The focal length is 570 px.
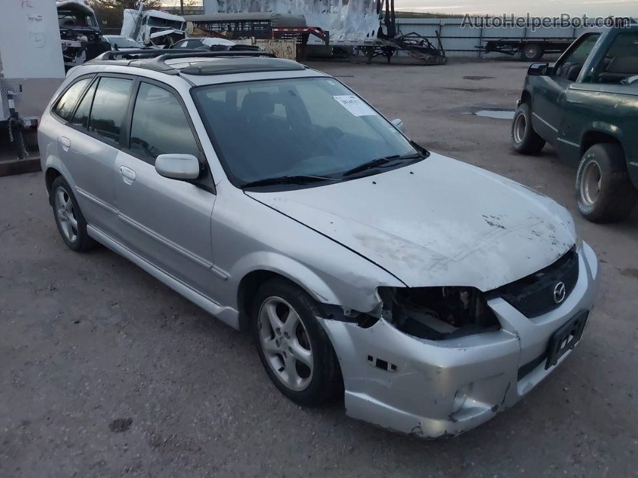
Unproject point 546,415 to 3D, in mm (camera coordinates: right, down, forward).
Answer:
(1175, 916, 2935)

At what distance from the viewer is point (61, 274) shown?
15.2 ft

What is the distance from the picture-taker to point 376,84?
60.9 ft

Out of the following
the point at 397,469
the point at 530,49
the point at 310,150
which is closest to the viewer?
the point at 397,469

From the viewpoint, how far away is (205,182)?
10.5 ft

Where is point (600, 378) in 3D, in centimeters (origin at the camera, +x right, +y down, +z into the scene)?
(160, 80, 322)

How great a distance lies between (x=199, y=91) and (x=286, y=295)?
1.50m

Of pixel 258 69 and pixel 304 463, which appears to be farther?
pixel 258 69

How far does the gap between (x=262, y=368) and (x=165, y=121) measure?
5.50ft

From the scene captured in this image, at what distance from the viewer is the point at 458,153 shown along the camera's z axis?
28.2 feet

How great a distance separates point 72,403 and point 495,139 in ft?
27.2

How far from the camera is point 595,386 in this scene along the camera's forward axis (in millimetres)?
3160

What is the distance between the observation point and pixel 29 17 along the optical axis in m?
8.26

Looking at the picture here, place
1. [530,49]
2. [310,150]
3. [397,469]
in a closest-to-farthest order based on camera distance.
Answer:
[397,469]
[310,150]
[530,49]

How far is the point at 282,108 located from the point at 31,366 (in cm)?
222

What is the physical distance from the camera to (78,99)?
15.2 ft

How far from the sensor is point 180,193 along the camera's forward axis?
11.1ft

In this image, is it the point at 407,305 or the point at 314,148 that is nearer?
the point at 407,305

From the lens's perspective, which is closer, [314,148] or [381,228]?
[381,228]

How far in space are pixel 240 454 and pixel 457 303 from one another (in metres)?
1.25

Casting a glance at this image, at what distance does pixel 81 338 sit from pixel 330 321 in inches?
77.8

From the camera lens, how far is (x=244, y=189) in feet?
10.1

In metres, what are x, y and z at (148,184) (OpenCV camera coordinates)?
(-1.09, -0.35, 3.62)
